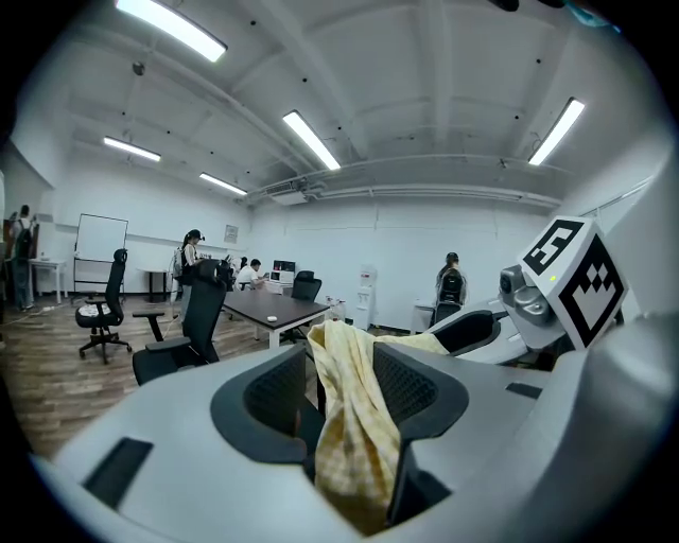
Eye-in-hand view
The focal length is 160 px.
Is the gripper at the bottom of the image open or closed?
The gripper's jaws are partly open, with fabric between them.
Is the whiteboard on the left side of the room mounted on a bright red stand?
No, the whiteboard's stand is dark rather than bright red.
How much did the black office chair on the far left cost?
The price of the chair cannot be determined from the photo.
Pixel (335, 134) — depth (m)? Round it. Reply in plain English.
Close to 2.7 meters.
